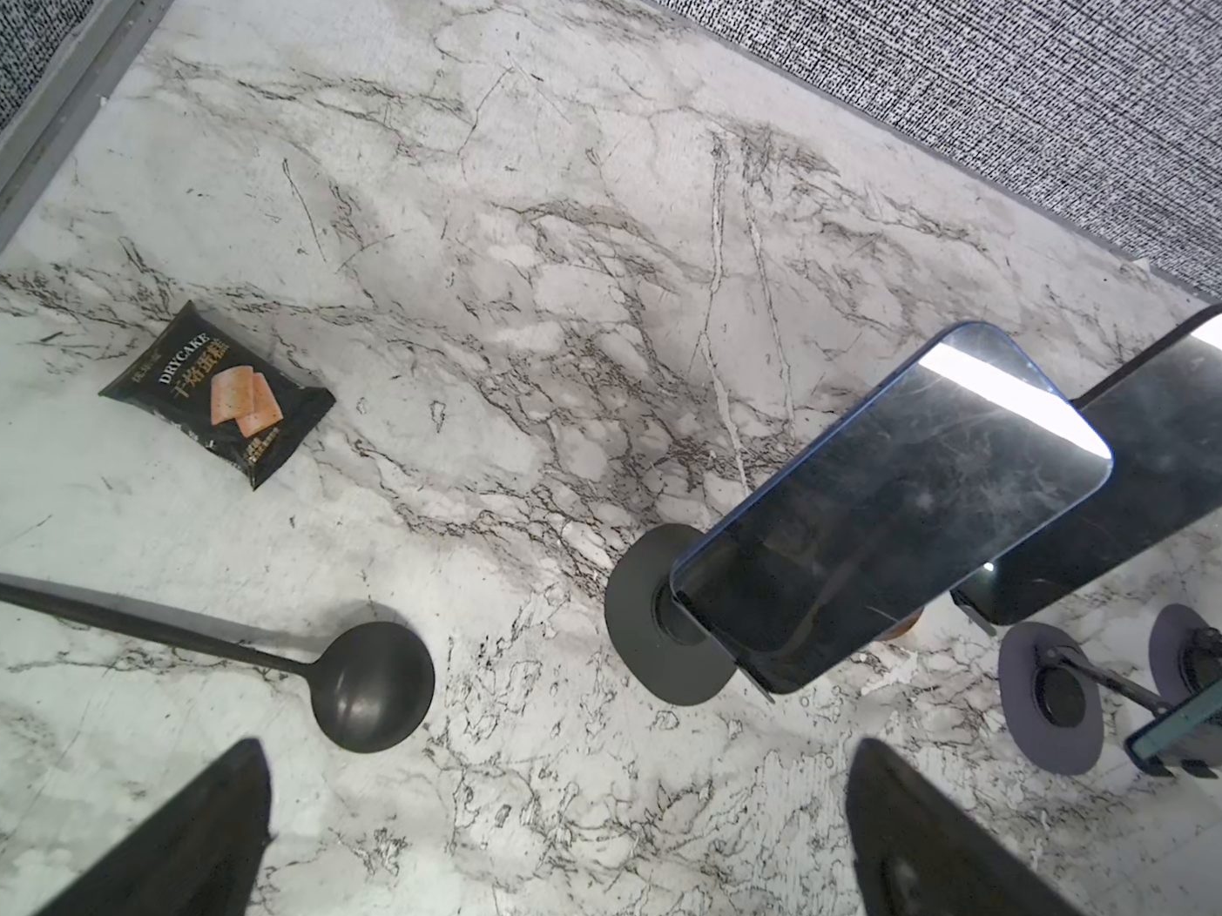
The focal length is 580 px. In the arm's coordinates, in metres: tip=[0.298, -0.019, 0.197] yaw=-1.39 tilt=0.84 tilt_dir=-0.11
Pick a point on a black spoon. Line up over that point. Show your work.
Black spoon: pixel (374, 684)
Where the gripper would land: (427, 692)
Gap right in the image ≈ -0.024 m
Gap up in the image ≈ 0.003 m
Image right, in the arm's axes = (cos(yaw), sin(yaw)) = (cos(-1.39), sin(-1.39)) = (0.180, -0.984)
Image up, in the arm's axes = (-sin(yaw), cos(yaw)) = (0.984, 0.180)
Move = gap right × image right + gap up × image up = -0.024 × (0.180, -0.984) + 0.003 × (0.984, 0.180) = (-0.001, 0.024) m
Goal = tip + move = (0.298, -0.019) + (-0.001, 0.024) = (0.297, 0.005) m
Distance to move = √((-0.001)² + 0.024²) = 0.024 m
Lined up before the move (within 0.02 m)? 0.024 ≥ 0.02, so no
